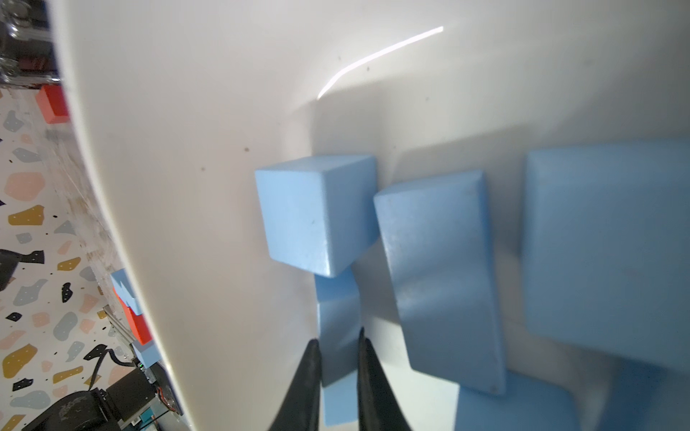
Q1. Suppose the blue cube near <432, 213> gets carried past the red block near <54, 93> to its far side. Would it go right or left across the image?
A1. left

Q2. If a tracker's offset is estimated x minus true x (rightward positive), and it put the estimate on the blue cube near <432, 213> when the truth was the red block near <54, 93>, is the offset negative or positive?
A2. positive

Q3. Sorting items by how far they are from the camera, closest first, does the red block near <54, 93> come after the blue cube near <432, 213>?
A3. yes

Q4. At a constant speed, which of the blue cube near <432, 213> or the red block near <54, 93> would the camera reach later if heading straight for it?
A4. the red block

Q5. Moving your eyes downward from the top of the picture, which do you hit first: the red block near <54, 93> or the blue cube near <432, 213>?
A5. the red block

